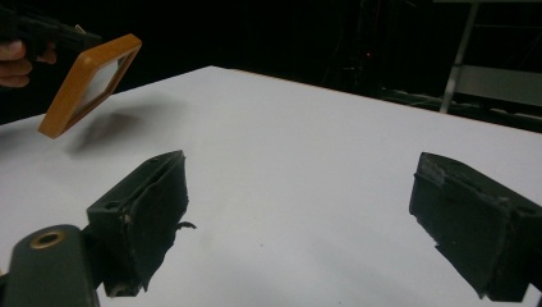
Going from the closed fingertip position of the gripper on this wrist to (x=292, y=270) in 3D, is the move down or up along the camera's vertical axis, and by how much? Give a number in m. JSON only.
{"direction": "down", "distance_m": 0.081}

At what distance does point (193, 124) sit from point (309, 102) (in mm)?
199

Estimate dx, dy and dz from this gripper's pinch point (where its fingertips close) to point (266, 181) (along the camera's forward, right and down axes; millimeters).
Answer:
(188, -13, 23)

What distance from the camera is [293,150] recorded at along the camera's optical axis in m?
0.350

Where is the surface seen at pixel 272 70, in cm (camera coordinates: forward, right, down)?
(167.1, 1.5, -49.4)

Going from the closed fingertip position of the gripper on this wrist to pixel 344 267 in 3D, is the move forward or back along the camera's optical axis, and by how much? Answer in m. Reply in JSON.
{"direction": "forward", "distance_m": 0.093}

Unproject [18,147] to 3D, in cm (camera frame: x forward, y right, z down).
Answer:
(38.9, -35.5, -0.8)

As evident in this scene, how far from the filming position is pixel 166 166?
0.082 m

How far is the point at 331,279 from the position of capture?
0.649ft

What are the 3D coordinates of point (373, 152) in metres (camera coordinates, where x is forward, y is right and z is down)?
(0.337, 0.126, 0.000)

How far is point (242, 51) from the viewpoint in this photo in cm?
163.3

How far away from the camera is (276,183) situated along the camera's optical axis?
11.61 inches

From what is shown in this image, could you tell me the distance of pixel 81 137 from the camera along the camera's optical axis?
40.9 centimetres

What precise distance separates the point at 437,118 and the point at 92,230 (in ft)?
1.488

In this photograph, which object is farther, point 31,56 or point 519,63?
point 519,63

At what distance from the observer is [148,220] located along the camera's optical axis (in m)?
0.069

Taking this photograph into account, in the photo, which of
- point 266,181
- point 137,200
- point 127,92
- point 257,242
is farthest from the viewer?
point 127,92

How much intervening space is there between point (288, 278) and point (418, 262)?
9.8 cm

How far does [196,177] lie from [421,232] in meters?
0.228

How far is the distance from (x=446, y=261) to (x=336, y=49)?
1.463 meters

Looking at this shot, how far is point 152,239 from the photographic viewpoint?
0.071m

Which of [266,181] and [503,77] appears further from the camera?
[503,77]

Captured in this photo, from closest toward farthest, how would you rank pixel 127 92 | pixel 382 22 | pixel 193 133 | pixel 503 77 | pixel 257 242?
pixel 257 242 < pixel 193 133 < pixel 127 92 < pixel 503 77 < pixel 382 22

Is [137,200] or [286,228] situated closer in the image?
[137,200]

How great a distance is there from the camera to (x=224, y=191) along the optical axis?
0.945 ft

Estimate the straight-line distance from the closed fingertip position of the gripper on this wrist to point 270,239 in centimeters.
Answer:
13.6

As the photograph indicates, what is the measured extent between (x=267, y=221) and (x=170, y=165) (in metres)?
0.177
